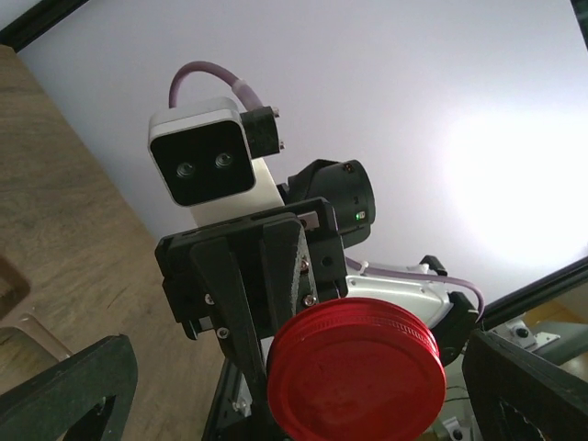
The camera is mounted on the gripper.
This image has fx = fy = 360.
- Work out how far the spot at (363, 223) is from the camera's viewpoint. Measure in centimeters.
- 28.5 cm
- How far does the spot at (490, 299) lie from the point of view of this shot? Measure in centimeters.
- 84.4 cm
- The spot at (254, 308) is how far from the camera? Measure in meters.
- 0.199 m
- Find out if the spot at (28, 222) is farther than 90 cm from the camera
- Nope
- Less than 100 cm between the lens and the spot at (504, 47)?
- Yep
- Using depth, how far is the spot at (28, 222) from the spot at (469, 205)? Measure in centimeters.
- 79.5 cm
